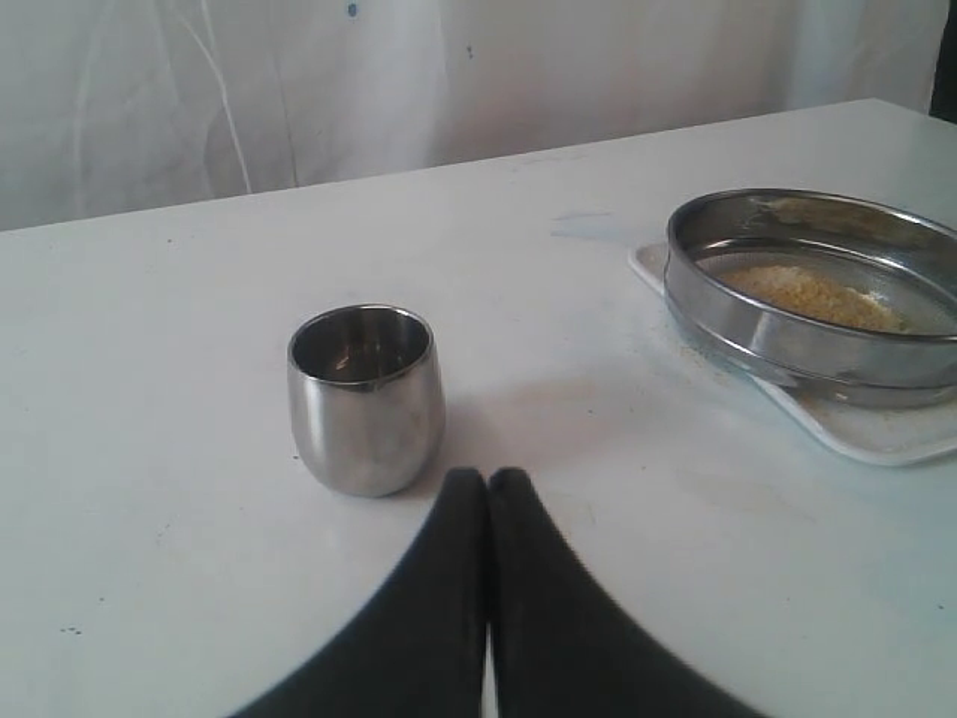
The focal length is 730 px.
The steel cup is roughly 7.1 cm across.
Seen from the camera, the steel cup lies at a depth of 31.3 cm.
